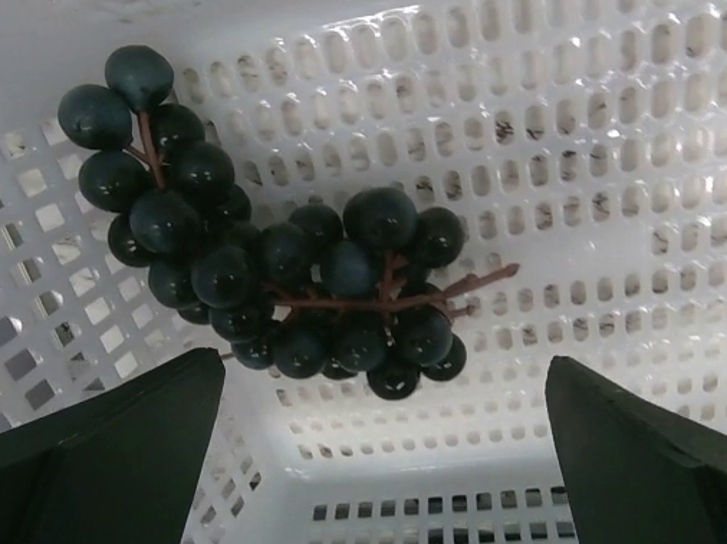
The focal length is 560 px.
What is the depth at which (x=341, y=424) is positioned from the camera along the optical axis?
0.24m

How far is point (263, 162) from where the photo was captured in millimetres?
195

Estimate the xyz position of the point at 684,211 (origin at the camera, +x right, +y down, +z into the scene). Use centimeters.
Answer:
(10.8, -2.0, 18.2)

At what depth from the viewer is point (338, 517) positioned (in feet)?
0.80

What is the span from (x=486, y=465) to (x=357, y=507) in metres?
0.06

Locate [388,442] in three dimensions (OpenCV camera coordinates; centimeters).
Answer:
(1.1, 7.6, 24.6)

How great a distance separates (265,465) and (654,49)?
0.22m

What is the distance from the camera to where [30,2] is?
13.8cm

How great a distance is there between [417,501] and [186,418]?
0.476 ft

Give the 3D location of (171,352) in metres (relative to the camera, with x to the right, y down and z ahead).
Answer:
(-0.068, 0.029, 0.204)

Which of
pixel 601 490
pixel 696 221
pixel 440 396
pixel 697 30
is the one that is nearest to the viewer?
pixel 601 490

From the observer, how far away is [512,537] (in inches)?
8.66

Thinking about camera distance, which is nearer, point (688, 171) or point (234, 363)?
point (688, 171)

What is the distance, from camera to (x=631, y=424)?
9.1 centimetres

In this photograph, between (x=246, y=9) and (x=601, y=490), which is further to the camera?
(x=246, y=9)

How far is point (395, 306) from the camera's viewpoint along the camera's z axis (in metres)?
0.18

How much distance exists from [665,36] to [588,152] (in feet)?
0.13

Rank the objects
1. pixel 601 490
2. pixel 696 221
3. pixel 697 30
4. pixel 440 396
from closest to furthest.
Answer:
pixel 601 490 → pixel 697 30 → pixel 696 221 → pixel 440 396

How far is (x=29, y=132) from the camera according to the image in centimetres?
16.2

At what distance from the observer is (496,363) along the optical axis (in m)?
0.22

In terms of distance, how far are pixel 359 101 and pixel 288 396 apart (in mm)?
127
